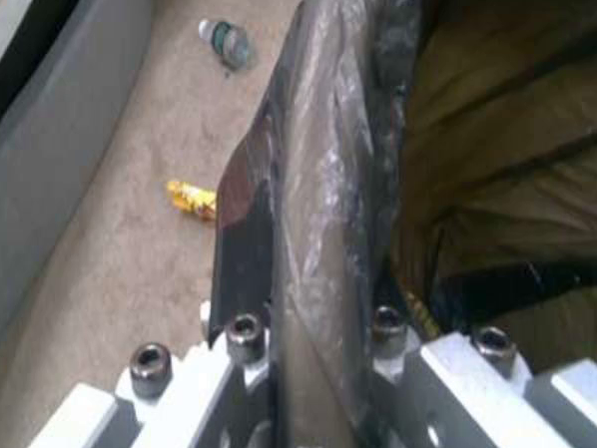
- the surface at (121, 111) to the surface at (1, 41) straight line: 0.330 m
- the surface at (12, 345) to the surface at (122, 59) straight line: 0.478 m
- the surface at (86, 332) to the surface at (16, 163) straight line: 0.225 m
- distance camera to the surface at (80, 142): 0.837 m
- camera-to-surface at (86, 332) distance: 0.677 m
